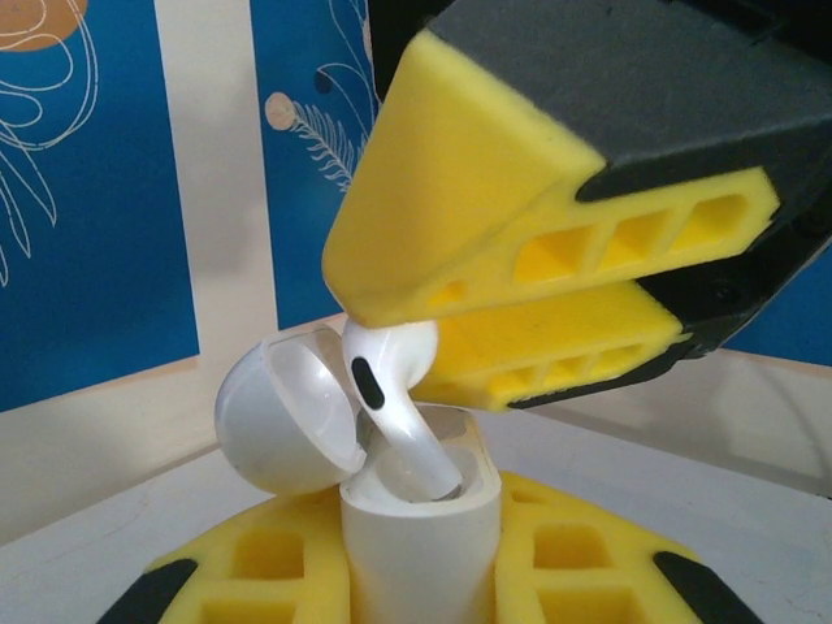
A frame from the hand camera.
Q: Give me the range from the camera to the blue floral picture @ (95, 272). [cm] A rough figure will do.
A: Approximately 55 cm.
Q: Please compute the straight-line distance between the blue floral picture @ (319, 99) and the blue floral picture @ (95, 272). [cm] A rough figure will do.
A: Approximately 40 cm.
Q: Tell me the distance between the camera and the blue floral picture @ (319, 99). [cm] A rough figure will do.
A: Approximately 75 cm.
